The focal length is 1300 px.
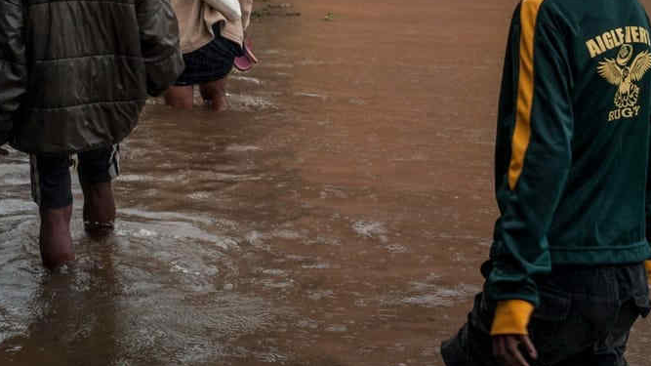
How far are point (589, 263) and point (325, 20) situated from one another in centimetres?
1021

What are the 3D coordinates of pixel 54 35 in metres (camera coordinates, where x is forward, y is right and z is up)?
(4.36, -0.91, 0.50)

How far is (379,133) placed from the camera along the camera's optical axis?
7.26 metres

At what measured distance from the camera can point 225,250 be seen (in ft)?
16.5

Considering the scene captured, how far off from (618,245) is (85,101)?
2.35 m

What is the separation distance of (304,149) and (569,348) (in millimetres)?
4313

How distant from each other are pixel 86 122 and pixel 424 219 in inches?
66.7

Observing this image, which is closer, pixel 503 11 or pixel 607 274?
pixel 607 274

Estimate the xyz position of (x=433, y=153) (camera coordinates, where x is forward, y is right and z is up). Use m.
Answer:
(6.79, 0.56, 0.15)

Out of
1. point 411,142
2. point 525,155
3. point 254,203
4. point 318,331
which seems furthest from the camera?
point 411,142

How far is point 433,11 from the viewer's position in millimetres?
13830

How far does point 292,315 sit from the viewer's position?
14.2 feet

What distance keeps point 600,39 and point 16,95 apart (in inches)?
92.5

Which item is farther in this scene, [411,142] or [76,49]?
[411,142]

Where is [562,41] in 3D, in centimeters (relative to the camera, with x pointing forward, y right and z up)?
(252, 46, 27)

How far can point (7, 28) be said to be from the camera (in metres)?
4.26

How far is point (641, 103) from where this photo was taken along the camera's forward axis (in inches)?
105

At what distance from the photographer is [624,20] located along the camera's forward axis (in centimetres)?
260

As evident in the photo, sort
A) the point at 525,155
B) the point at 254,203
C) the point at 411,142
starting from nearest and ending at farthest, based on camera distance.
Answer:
the point at 525,155 → the point at 254,203 → the point at 411,142

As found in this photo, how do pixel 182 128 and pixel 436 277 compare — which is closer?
pixel 436 277

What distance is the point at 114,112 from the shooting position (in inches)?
178

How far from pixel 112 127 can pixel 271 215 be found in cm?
120

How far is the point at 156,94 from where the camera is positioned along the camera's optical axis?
15.4 ft
